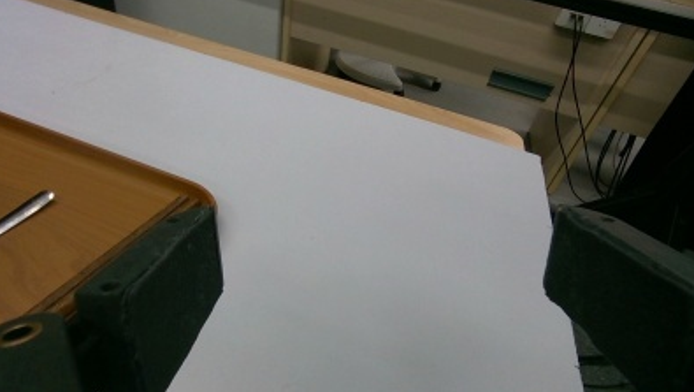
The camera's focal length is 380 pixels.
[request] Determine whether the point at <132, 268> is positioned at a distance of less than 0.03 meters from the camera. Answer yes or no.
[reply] no
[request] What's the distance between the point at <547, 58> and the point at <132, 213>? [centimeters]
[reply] 136.4 centimeters
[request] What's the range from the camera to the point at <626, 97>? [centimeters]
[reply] 122.8 centimeters
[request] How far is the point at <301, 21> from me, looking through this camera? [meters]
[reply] 1.450 meters
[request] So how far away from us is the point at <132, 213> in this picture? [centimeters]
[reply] 23.5 centimeters
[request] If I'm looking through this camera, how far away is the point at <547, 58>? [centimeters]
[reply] 124.5 centimeters
